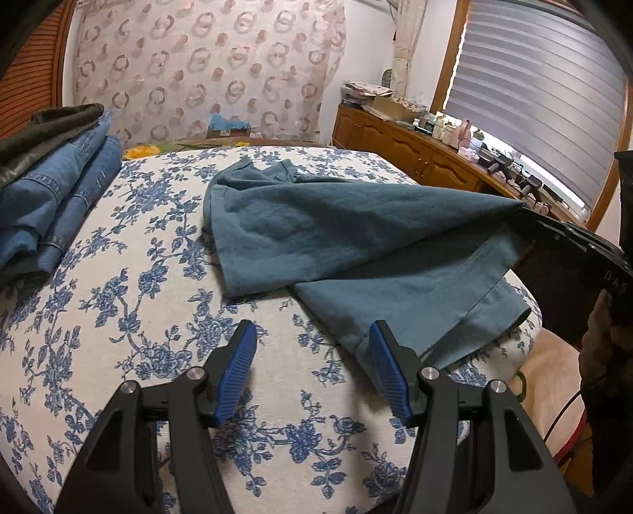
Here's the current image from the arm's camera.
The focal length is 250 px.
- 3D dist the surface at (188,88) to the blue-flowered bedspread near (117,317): 2.016 m
